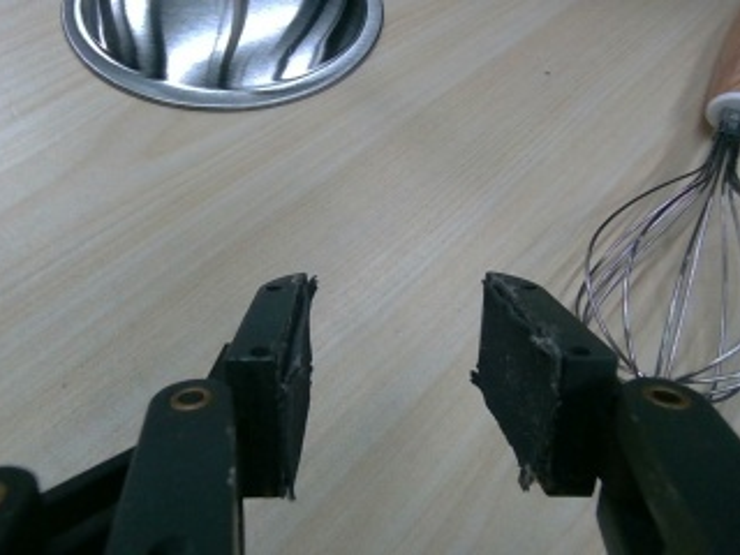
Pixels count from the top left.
I want the depth gap: how far behind the spot at x=320, y=424 is the spot at x=255, y=181 (inches)? Leave out the unit. 1.6
I want the depth gap: how far behind the spot at x=653, y=341 is the spot at x=167, y=24 (inches)? Leave out the unit. 1.6
I want the depth gap: how far behind the spot at x=405, y=109 is the spot at x=674, y=63 (inches)? Leave out the unit. 1.9
depth of the spot at x=3, y=271
Answer in inches. Leave out the unit. 6.0
